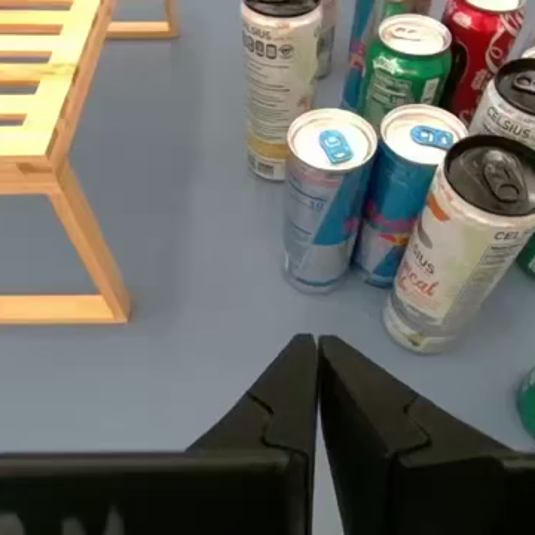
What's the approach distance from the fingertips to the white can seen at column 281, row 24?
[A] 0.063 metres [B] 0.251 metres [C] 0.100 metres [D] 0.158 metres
B
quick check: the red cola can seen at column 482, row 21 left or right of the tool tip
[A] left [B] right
B
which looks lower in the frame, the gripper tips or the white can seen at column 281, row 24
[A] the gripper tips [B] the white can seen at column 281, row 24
A
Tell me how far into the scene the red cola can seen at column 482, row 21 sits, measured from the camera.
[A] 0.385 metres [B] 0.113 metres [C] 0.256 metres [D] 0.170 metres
A
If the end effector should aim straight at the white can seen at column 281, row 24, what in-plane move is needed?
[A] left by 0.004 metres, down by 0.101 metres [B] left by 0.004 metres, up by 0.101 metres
B
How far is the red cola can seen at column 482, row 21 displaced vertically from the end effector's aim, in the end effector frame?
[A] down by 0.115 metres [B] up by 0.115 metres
B
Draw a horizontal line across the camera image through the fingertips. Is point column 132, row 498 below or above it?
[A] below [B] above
A
